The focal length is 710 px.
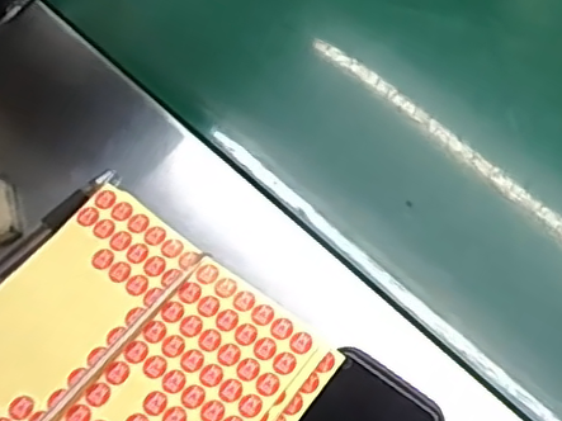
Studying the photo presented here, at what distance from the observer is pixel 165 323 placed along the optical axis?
42.6 centimetres

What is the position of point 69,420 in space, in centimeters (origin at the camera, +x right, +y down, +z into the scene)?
(-10.5, 11.1, 41.3)

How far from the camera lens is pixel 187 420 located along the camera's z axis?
0.401 metres

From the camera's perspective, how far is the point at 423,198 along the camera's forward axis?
0.485m

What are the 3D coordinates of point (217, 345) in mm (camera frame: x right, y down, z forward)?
(-30, 76, 416)

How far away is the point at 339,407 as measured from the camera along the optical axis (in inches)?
15.69

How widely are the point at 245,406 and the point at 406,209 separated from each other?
6.82 inches

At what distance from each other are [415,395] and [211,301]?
12.9 centimetres

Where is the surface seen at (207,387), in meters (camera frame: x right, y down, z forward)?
(-0.035, 0.097, 0.407)

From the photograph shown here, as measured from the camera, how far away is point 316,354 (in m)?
0.404

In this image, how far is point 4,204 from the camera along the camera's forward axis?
499mm

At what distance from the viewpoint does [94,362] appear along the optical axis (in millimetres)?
423

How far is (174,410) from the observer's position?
0.404 m

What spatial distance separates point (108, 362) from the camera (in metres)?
0.422

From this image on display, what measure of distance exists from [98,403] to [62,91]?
0.378 metres
